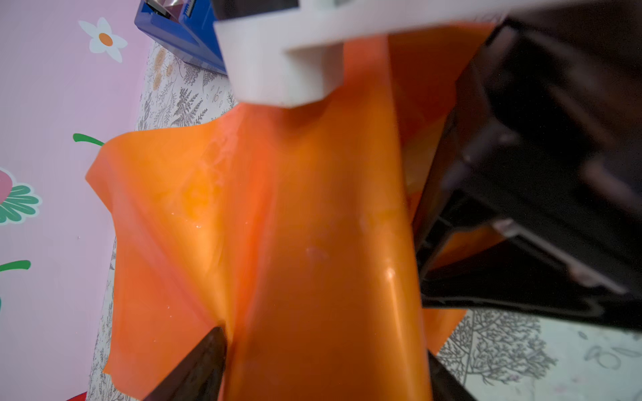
### Check whether the distance from the camera to the spot at pixel (202,282) is below 300 mm.
Yes

### What's the camera's distance to the spot at pixel (201,330)? Tell me briefly.
Close to 99 mm.

### Let me know the depth of the spot at pixel (68,274). Answer in a sentence.
Its depth is about 361 mm.

### Which sits in front relative to the camera, the spot at pixel (68,302) or the spot at pixel (244,343)? Answer in a sentence.
The spot at pixel (244,343) sits closer.

### How far does the camera sit from the spot at pixel (83,14)? Answer in a sentence.
The spot at pixel (83,14) sits about 367 mm away.

### the depth at the spot at pixel (107,14)? Tell me briefly.
Somewhere near 389 mm.

